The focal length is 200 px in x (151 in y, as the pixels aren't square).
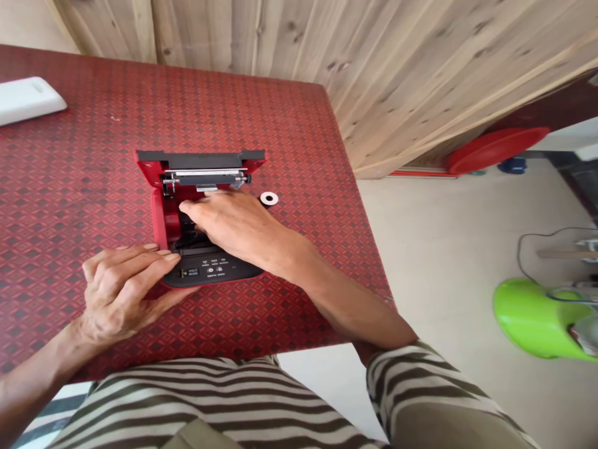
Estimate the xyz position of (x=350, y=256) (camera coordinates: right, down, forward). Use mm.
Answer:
(84, 76, 424)

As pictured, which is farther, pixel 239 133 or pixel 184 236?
pixel 239 133

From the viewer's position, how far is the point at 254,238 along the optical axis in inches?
6.82

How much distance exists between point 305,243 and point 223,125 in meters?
0.36

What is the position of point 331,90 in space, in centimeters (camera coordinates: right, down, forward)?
(9.6, -57.1, 72.6)

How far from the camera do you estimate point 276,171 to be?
0.40 metres

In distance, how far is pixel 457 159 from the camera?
2.04 m

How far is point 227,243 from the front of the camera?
0.577 feet

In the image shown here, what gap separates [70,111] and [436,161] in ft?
7.48

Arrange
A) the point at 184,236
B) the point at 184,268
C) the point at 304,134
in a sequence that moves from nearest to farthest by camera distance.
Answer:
the point at 184,268 < the point at 184,236 < the point at 304,134

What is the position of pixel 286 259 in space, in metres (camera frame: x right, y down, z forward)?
(-0.011, 0.039, 0.180)

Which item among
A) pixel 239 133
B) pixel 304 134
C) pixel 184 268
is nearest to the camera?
pixel 184 268

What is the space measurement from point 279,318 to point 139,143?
0.45 meters

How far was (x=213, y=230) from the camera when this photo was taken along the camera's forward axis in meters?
0.17

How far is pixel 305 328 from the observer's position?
340 millimetres

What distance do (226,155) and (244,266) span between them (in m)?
0.15

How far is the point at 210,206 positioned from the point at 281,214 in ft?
0.69

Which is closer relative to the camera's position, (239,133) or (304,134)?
(239,133)

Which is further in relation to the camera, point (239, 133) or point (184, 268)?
point (239, 133)

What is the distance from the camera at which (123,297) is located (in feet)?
0.42

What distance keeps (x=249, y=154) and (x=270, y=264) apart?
0.453ft

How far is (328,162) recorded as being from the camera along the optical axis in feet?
1.54

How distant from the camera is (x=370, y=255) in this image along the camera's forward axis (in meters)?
0.45
